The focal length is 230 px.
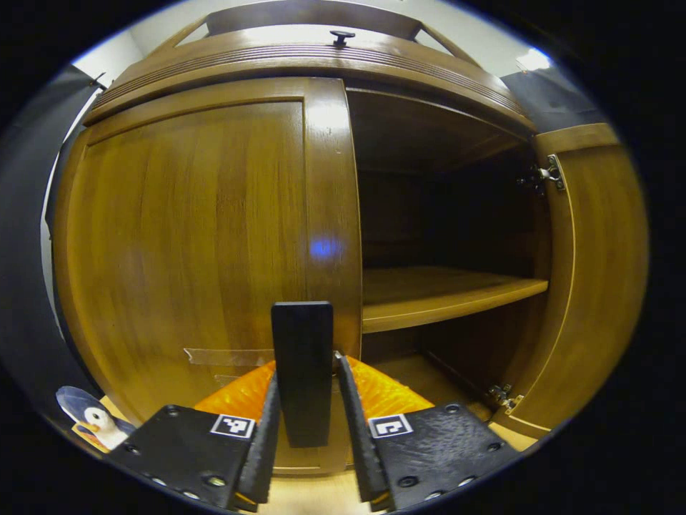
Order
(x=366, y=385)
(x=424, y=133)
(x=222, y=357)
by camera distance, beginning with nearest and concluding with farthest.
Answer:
1. (x=366, y=385)
2. (x=222, y=357)
3. (x=424, y=133)

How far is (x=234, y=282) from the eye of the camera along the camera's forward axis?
0.119 metres

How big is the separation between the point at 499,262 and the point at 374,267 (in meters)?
0.236

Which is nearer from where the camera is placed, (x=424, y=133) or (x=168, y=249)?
(x=168, y=249)

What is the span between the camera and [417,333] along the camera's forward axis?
0.534 m

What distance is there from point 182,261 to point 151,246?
0.026 meters

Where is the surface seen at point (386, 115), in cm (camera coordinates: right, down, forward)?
(4.9, -16.3, 18.9)

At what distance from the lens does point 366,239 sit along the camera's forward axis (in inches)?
18.44

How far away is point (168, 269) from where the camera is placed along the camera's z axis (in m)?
0.110

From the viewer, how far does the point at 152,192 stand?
97 mm

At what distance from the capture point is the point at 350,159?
0.125m

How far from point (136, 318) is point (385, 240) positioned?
17.71 inches

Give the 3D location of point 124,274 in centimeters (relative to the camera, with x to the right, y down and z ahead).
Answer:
(-14.7, 1.3, 10.2)

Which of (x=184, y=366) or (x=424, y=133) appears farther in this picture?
(x=424, y=133)

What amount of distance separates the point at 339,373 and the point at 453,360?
40.4cm

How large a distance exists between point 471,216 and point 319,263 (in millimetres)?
343

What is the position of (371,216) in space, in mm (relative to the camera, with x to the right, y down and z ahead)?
(60, -97, 470)

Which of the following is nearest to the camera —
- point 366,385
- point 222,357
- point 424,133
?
point 366,385

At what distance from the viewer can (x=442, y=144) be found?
0.256 m

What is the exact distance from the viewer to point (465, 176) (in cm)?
34.8

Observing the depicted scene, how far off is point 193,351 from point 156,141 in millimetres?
165

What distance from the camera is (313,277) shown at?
0.405 feet
